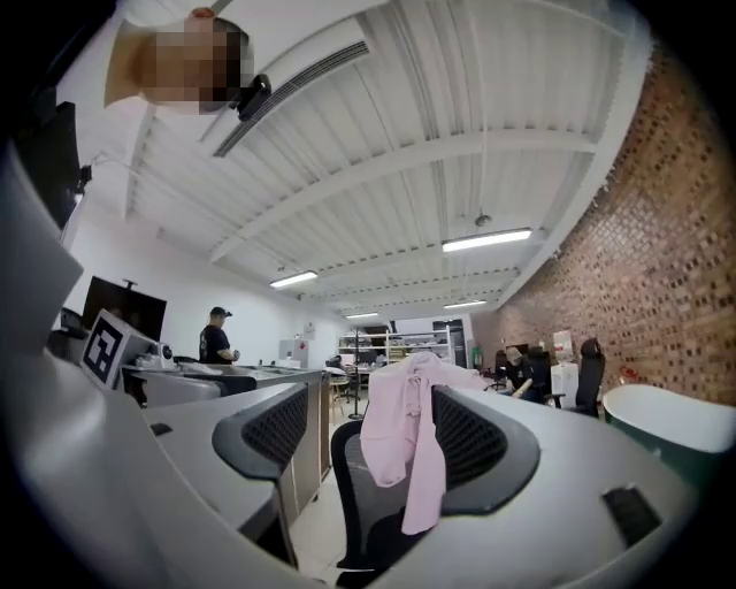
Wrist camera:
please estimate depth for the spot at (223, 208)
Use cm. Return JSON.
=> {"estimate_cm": 177.6}
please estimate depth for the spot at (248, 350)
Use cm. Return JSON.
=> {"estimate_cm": 330.2}
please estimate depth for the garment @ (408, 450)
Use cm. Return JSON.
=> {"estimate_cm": 30.6}
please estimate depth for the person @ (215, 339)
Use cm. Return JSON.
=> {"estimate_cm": 160.1}
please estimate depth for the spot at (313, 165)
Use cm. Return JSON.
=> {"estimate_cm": 143.7}
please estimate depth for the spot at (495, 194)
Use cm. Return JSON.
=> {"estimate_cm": 165.6}
